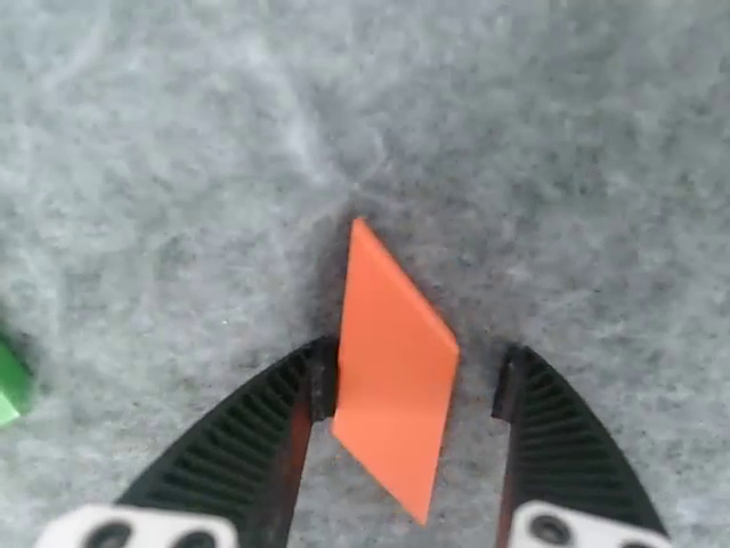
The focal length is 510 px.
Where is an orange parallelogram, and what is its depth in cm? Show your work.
Location: (399, 351)
Edges: (339, 365), (454, 377)
Span in the image = sqrt((454 - 339)^2 + (377 - 365)^2) = 116 px
Real span ≈ 2.5 cm
Distance = focal length * real span / span in the image = 510 * 2.5 / 116 = 11.0 cm
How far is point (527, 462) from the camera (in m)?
0.09
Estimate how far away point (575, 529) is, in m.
0.07
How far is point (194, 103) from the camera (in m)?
0.10
